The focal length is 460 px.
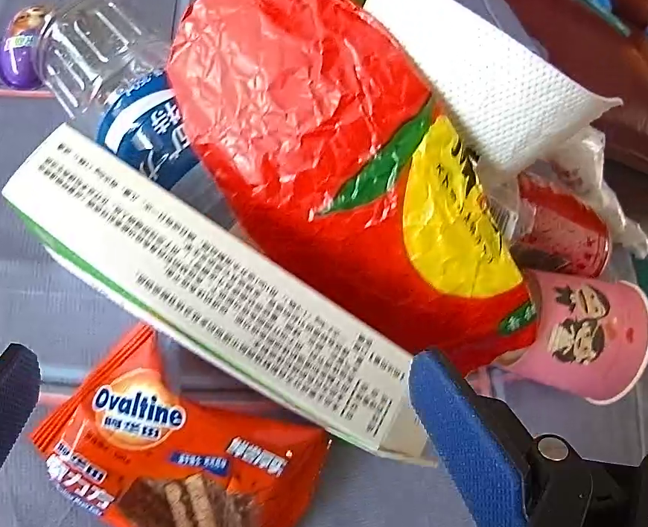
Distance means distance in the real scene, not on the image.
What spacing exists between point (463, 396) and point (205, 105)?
0.12 meters

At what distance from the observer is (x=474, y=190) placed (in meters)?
0.16

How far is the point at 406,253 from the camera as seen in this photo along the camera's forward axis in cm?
16.2

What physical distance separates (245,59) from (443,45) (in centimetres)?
7.0

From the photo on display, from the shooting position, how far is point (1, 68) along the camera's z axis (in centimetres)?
19.9

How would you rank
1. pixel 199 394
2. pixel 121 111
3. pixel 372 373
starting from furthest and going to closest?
pixel 199 394 > pixel 121 111 > pixel 372 373

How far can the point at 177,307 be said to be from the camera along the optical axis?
0.407ft

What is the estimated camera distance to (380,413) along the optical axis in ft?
0.44

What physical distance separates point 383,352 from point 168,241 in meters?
0.07

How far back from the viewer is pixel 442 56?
14.8 cm

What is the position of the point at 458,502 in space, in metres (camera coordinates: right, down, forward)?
(0.075, 0.123, 0.208)

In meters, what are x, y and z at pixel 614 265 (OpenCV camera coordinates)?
(0.253, 0.008, 0.338)

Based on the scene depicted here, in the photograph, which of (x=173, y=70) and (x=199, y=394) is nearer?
(x=173, y=70)

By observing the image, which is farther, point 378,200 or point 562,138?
point 562,138

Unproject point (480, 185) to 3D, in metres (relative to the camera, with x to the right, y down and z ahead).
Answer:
(0.058, -0.027, 0.160)

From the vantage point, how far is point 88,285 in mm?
181

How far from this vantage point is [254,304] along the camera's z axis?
5.20 inches

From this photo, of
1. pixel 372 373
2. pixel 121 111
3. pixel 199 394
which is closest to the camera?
pixel 372 373

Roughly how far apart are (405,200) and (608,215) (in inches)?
9.88

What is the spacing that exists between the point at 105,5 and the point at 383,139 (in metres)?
0.14

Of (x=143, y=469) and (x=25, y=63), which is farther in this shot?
(x=25, y=63)

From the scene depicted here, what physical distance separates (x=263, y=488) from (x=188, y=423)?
40 millimetres

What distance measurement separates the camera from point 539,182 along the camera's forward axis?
0.783 ft
